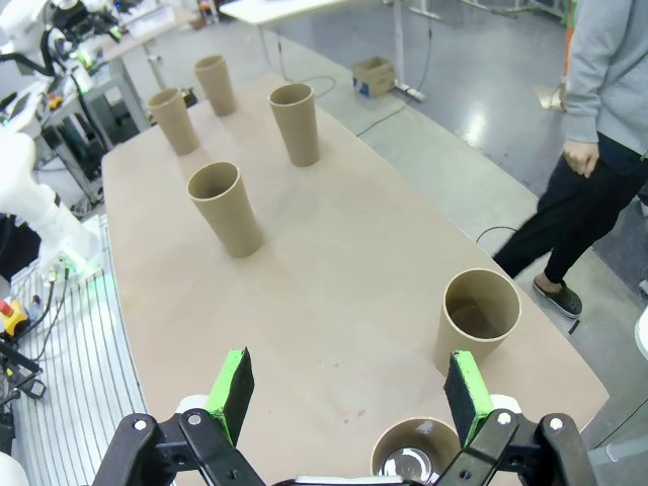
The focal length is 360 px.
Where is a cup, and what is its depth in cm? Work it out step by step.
Location: (208, 181)
Edges: (205, 218), (248, 203)
Span in the image = √((248 - 205)² + (218 - 203)²) = 46 px
True span ≈ 7.1 cm
Depth = focal length · true span / span in the image = 360 · 7.1 / 46 = 55.6 cm
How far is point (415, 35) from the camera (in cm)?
313.8
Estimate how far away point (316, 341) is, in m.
0.531
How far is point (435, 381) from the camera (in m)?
0.469
